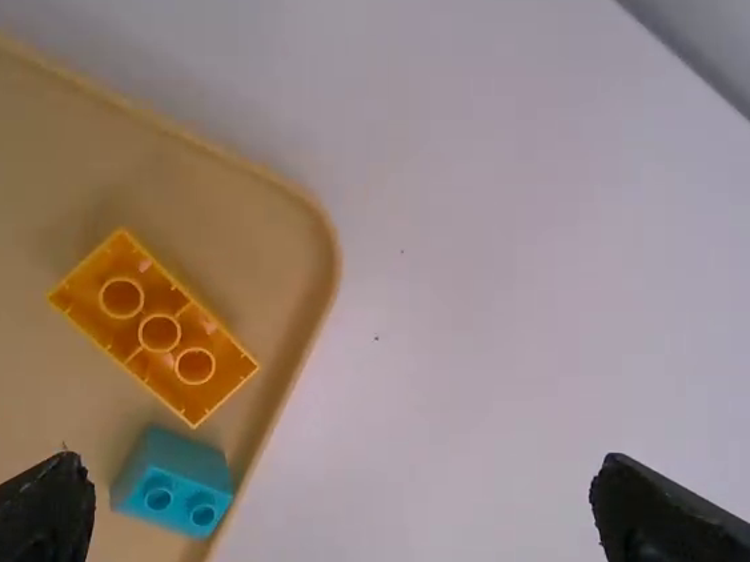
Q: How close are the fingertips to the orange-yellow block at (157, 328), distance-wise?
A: 99mm
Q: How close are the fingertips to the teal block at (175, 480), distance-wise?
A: 101mm
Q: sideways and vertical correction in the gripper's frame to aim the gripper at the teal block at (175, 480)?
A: 55mm to the left / 60mm down
